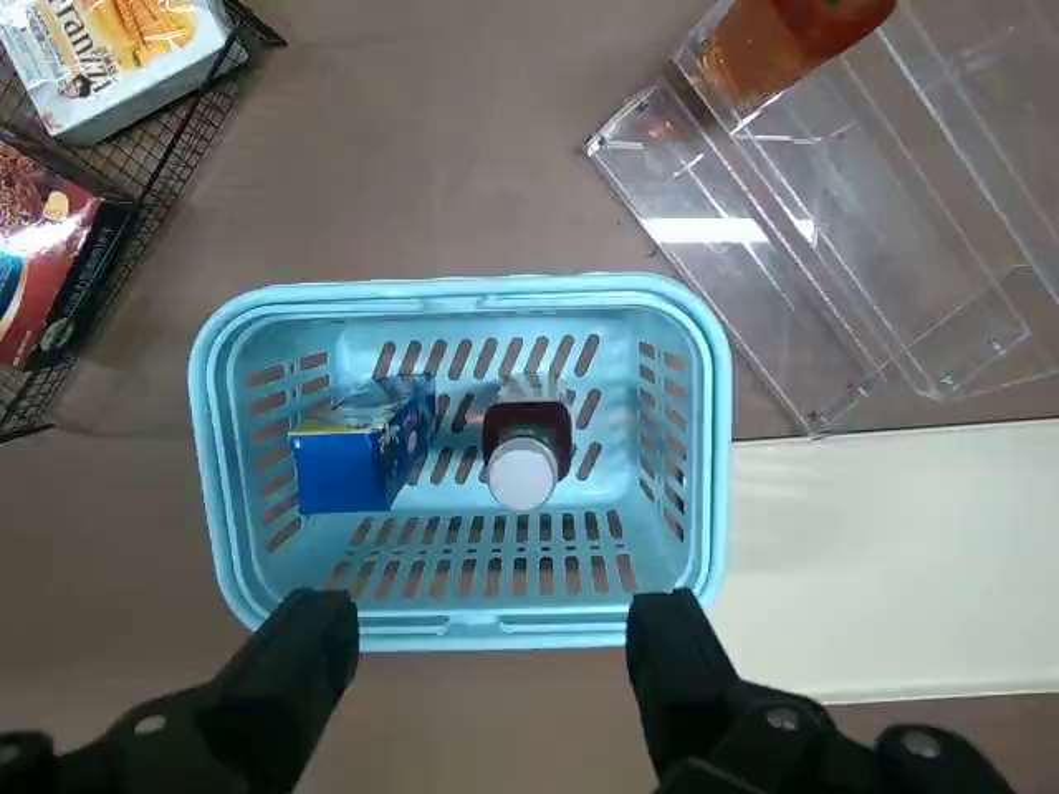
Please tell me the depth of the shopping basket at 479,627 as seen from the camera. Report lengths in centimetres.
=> 41.5 centimetres
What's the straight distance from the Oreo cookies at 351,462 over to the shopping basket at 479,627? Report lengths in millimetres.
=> 136 millimetres
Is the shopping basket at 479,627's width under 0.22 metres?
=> nope
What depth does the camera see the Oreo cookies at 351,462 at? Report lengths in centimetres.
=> 38.4 centimetres
